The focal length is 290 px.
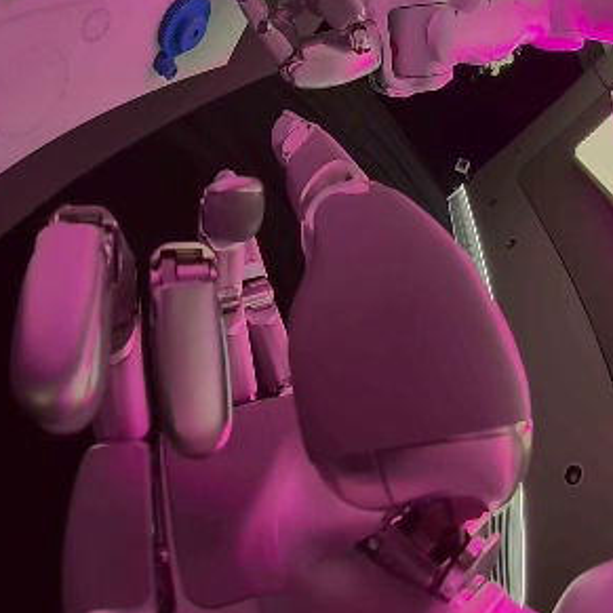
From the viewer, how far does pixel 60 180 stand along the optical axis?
0.211 m

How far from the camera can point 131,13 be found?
14.3 cm

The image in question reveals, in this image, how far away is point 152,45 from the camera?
0.634ft

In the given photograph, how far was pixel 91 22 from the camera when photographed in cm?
11.8

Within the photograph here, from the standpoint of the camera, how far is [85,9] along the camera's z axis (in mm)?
107

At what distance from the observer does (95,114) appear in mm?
195

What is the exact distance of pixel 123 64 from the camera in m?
0.179

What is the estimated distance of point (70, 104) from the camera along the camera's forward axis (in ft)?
0.514
